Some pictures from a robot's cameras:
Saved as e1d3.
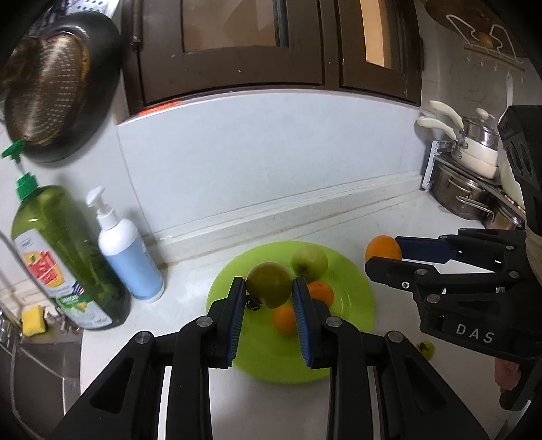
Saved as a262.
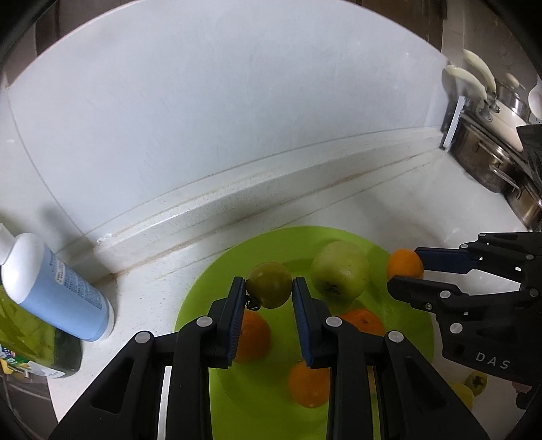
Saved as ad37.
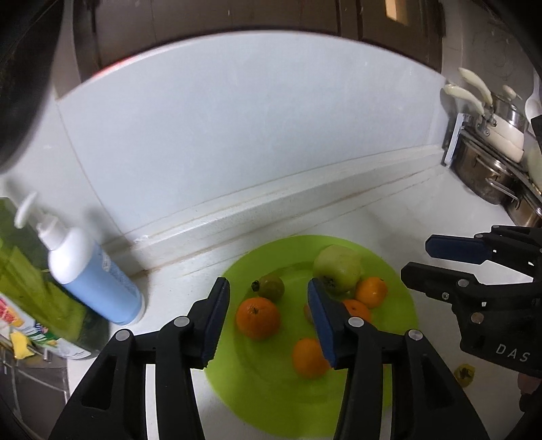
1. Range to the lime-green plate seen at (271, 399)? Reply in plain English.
Roughly 13.6 centimetres.
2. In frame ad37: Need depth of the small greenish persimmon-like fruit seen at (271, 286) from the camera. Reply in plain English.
It's about 19.9 centimetres away.
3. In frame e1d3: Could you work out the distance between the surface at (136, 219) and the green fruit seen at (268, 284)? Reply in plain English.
Estimated: 28.2 centimetres.
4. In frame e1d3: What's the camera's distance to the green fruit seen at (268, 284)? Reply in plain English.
About 11.1 centimetres.
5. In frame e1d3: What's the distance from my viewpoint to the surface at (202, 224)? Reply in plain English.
Approximately 34.3 centimetres.
